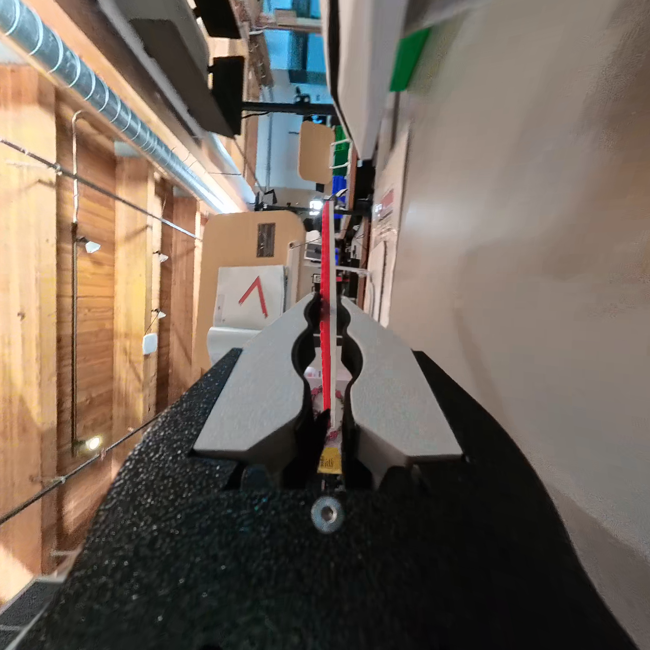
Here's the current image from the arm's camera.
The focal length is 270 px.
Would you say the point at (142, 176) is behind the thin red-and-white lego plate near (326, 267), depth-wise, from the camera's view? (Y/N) Y
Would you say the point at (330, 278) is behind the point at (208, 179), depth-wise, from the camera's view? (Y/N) N
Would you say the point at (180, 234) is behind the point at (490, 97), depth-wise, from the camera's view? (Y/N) Y
